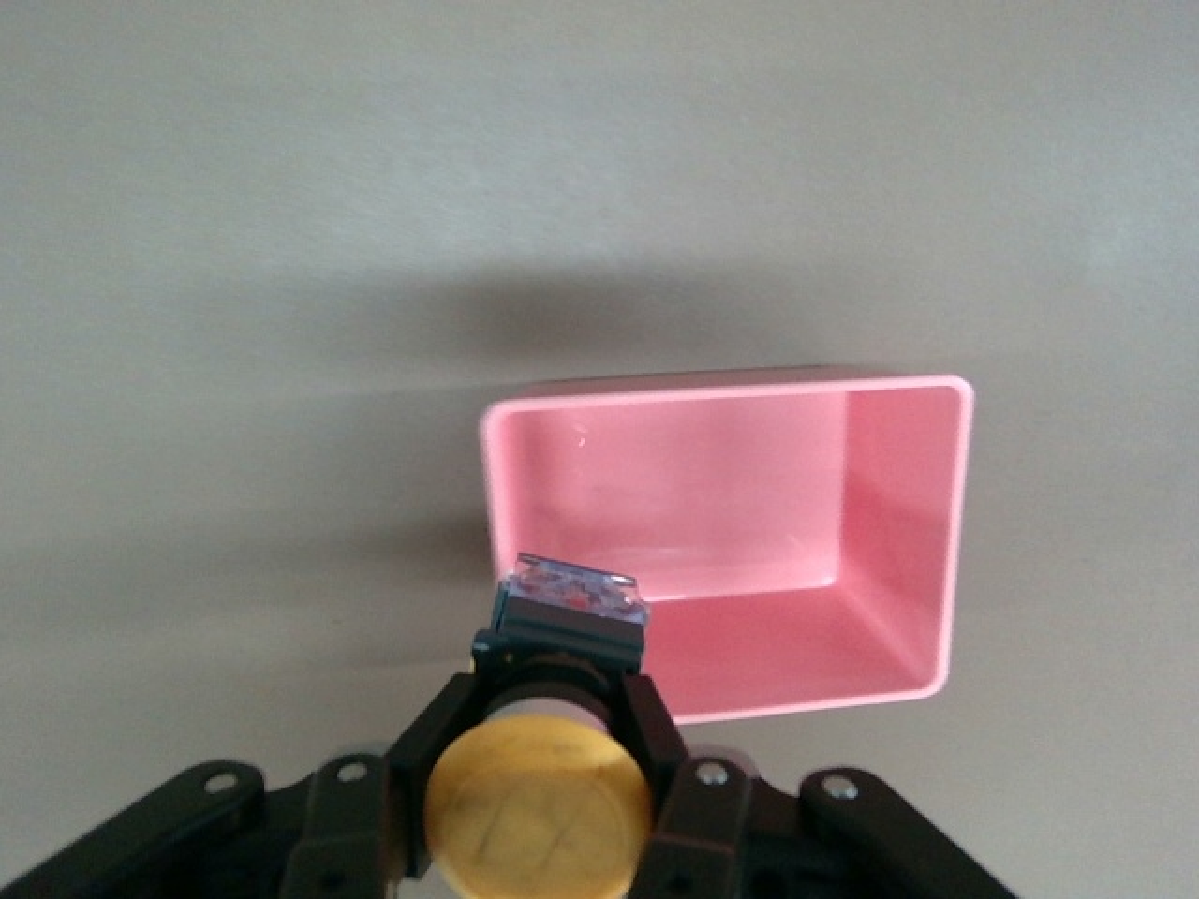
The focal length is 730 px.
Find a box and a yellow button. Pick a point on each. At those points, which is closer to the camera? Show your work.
Box: pixel (780, 506), depth: about 29.5 cm
Yellow button: pixel (534, 800), depth: about 11.5 cm
Depths: 11.5 < 29.5
Answer: yellow button
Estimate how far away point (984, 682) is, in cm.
33.1
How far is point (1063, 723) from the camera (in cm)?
34.2
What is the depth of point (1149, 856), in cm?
36.9
